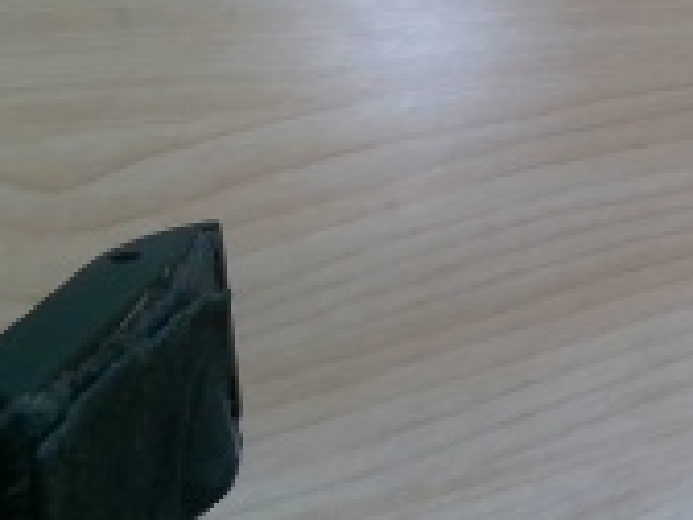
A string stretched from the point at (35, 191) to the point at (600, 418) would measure 4 in.
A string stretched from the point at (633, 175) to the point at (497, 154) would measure 1 in.
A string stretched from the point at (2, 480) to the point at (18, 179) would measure 5 in.
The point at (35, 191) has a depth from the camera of 7 in.
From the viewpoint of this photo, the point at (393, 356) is 6 in away.
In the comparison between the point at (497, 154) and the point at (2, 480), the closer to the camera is the point at (2, 480).
